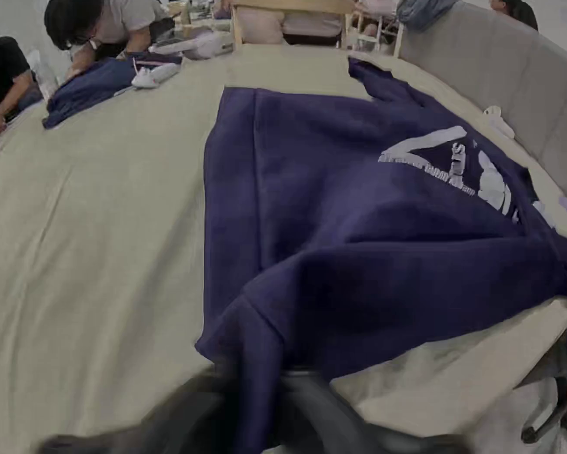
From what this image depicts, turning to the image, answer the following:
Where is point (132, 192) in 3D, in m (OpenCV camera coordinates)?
(-0.160, -0.041, 0.232)

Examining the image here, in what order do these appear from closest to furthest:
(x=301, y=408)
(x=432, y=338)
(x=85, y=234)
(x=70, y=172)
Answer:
1. (x=301, y=408)
2. (x=432, y=338)
3. (x=85, y=234)
4. (x=70, y=172)

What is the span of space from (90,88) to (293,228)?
0.601m

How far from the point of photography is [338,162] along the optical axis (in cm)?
24.2

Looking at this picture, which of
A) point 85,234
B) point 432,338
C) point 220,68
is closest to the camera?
point 432,338

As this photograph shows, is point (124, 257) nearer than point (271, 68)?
Yes

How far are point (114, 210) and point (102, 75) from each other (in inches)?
18.80

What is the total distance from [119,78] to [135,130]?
28.9cm

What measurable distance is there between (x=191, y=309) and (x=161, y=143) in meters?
0.239

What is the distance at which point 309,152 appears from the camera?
24.7 centimetres

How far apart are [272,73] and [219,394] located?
0.596 m

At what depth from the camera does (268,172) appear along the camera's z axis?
0.226 m

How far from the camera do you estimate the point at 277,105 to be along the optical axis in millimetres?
280

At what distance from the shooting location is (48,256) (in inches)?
6.79

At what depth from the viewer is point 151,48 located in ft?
2.117

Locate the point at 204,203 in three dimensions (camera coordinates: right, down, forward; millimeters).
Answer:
(-74, -23, 225)

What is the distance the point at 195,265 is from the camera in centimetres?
18.3

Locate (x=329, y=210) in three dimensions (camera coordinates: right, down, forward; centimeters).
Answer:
(3.7, -1.3, 19.9)

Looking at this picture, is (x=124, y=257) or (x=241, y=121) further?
(x=241, y=121)

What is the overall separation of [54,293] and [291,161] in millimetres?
258

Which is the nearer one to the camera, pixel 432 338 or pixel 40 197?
pixel 432 338

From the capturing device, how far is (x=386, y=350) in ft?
0.471

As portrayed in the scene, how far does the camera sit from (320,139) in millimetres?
262
